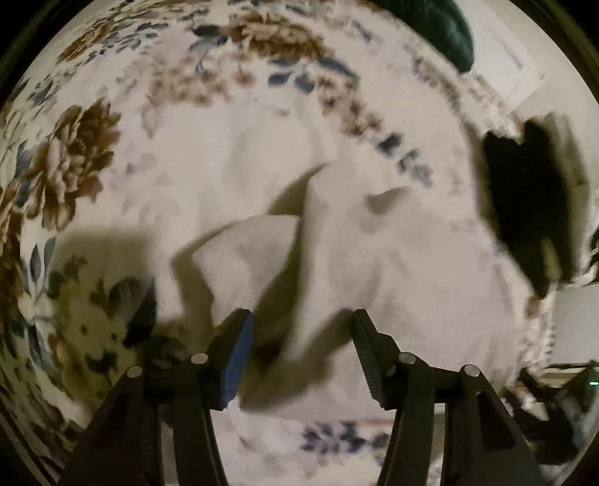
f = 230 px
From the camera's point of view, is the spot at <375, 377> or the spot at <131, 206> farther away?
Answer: spot at <131, 206>
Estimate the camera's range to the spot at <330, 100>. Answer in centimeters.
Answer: 21.2
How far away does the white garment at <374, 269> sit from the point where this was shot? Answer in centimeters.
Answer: 14.0
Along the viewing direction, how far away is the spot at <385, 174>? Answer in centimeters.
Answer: 21.6
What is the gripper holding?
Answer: Nothing clearly; its jaws are open
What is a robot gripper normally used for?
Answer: Grasping and moving objects
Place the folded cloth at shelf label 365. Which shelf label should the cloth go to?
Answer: Shelf label 365
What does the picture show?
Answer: A two-fingered gripper is above a crumpled, pale piece of cloth lying on floral-patterned fabric, with some dark items near the right edge.
